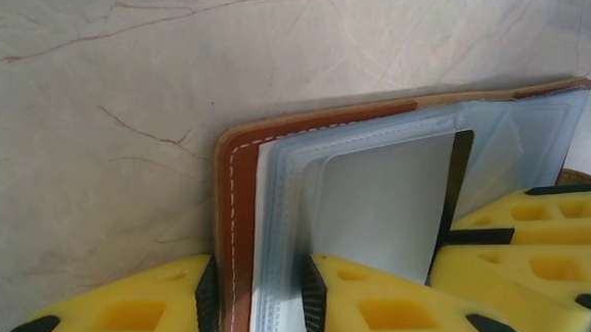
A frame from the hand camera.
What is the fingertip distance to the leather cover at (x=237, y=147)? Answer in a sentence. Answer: The gap between the jaw tips and the leather cover at (x=237, y=147) is about 0.034 meters.
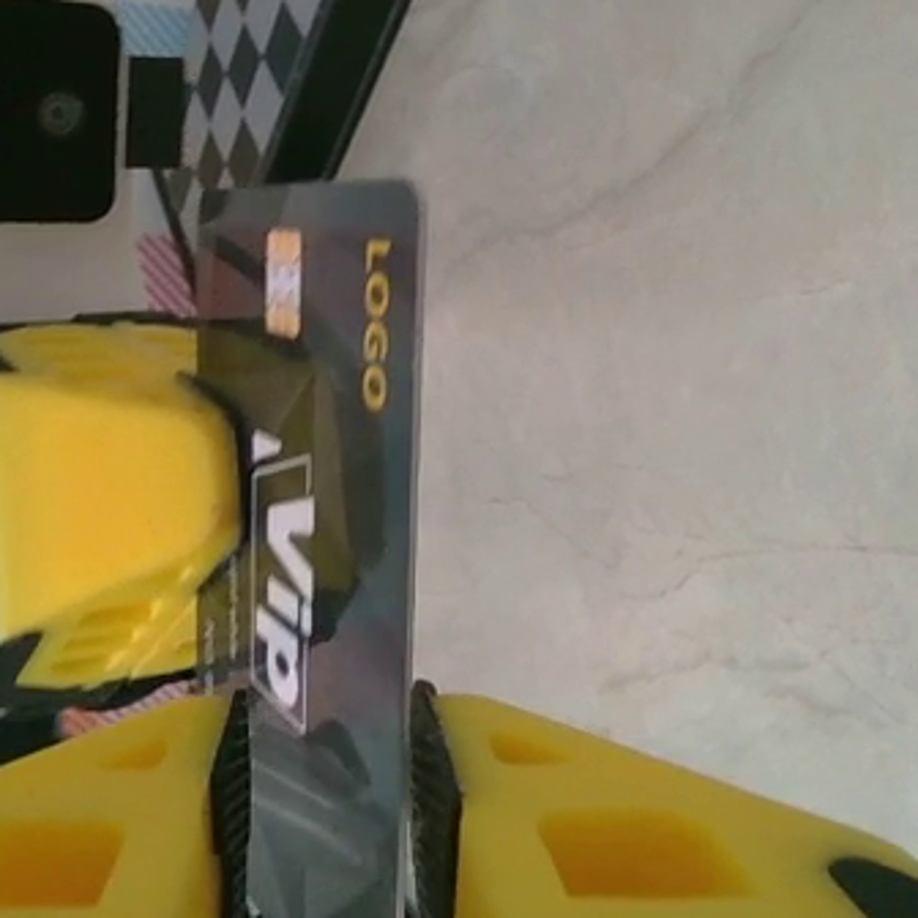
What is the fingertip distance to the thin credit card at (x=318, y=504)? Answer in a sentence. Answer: The gap between the jaw tips and the thin credit card at (x=318, y=504) is about 0.024 meters.
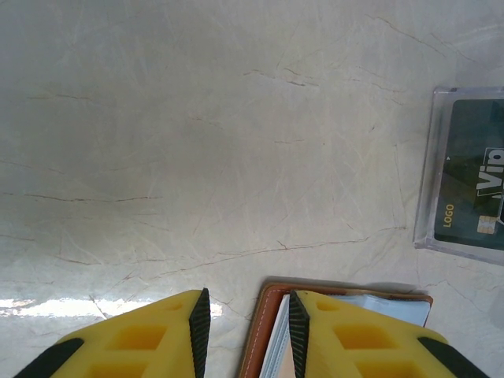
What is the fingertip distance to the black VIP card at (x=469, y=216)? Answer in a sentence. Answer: The gap between the jaw tips and the black VIP card at (x=469, y=216) is about 0.164 meters.
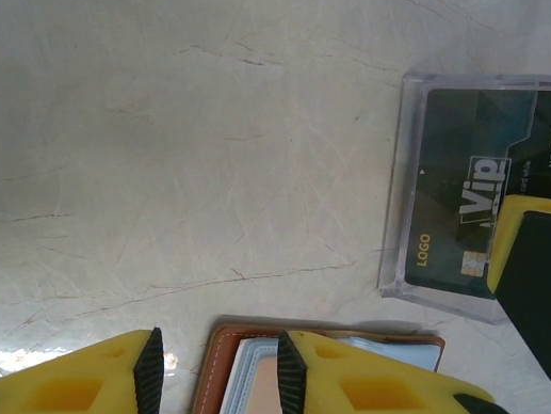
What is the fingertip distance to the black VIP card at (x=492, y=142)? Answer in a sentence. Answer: The gap between the jaw tips and the black VIP card at (x=492, y=142) is about 0.151 meters.
